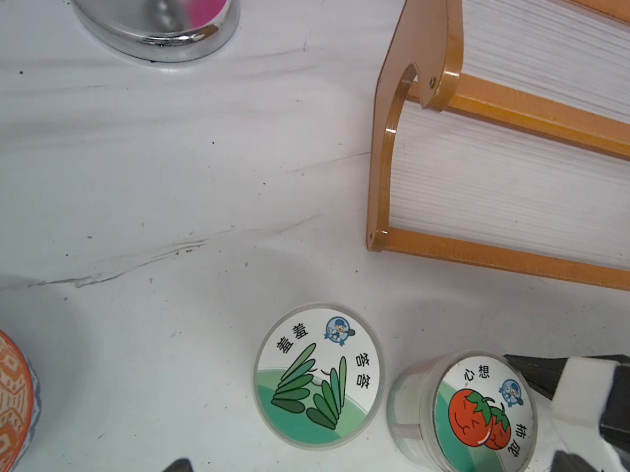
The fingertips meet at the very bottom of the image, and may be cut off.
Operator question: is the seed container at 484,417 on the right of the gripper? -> Yep
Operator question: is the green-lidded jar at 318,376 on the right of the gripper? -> Nope
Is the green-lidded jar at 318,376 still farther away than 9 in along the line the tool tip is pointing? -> Nope
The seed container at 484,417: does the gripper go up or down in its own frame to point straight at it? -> Down
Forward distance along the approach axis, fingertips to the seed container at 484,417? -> 10.7 cm
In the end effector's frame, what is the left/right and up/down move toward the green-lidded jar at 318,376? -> 2.9 cm left and 6.4 cm down
